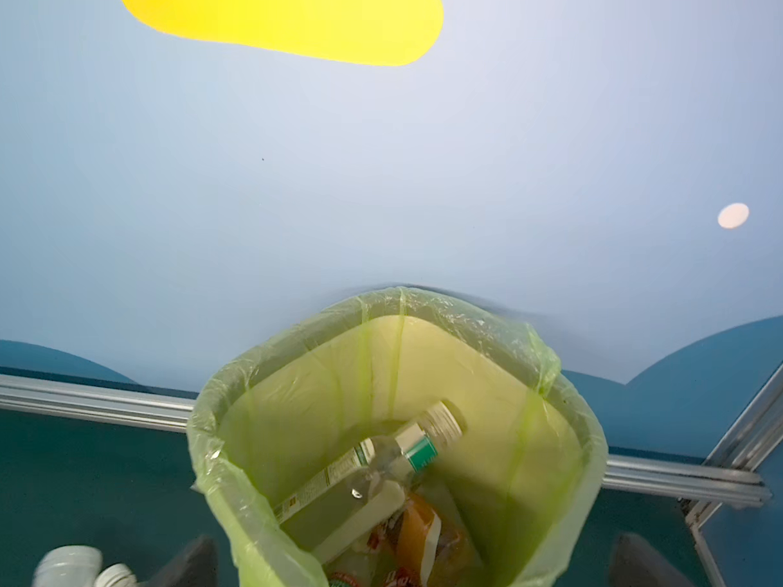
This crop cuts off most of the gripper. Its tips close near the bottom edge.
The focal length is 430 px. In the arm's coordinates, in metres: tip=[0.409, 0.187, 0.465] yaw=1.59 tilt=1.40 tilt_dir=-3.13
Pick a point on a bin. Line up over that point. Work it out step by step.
Bin: at (214, 426)
Where the gripper would land: below the picture
Error right in the picture ~ -0.121 m
Error up in the picture ~ 0.154 m
Picture right, in the arm's axes = (cos(yaw), sin(yaw)) = (cos(1.59), sin(1.59)) = (-0.019, 1.000)
Picture up, in the arm's axes = (-sin(yaw), cos(yaw)) = (-1.000, -0.019)
Move = error right * picture right + error up * picture up = -0.121 * (-0.019, 1.000) + 0.154 * (-1.000, -0.019) = (-0.152, -0.124) m
New position = tip + move = (0.409, 0.187) + (-0.152, -0.124) = (0.257, 0.063) m
Length of the move = sqrt((-0.152)**2 + (-0.124)**2) = 0.196 m
Lined up to begin with (within 0.02 m)? 0.196 >= 0.02, so no
